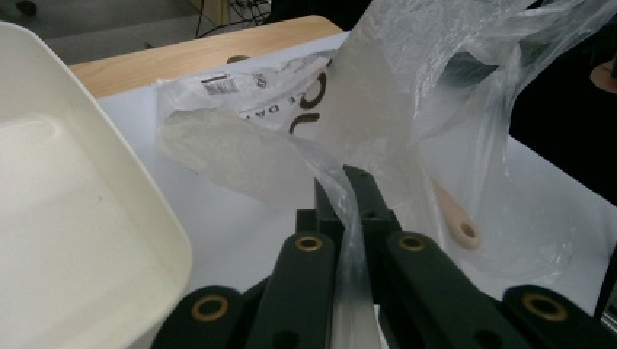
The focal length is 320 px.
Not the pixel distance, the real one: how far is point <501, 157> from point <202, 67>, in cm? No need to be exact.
Approximately 43 cm.
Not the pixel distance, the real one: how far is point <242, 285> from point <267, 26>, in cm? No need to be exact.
Approximately 45 cm.
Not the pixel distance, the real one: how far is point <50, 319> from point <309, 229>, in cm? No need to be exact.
Approximately 22 cm.
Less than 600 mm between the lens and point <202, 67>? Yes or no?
yes
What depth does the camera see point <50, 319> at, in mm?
Point <50, 319> sits about 208 mm away.
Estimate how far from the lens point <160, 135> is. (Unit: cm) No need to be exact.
Maybe 32 cm.
